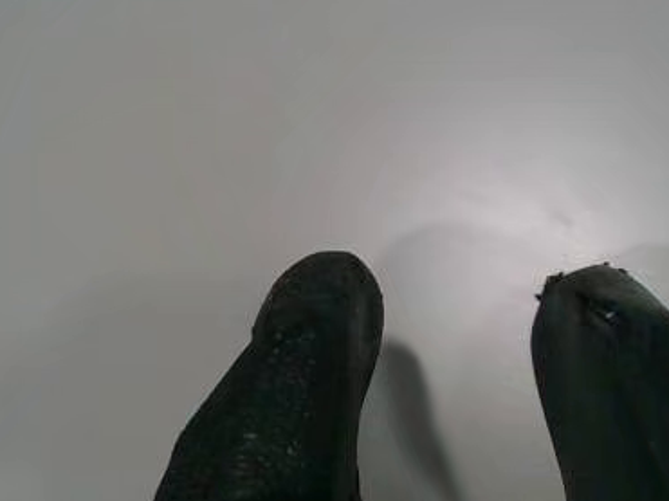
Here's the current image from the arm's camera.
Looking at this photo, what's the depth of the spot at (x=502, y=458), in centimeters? Somewhere near 10.9 cm.
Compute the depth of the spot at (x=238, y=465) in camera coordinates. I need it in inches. It's 2.5 in away.
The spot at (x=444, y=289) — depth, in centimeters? Somewhere near 12.6 cm.
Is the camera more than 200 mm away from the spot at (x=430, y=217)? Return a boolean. False
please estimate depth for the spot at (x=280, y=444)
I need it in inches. The camera is 2.6 in from the spot at (x=280, y=444).
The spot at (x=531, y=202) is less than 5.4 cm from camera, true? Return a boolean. False
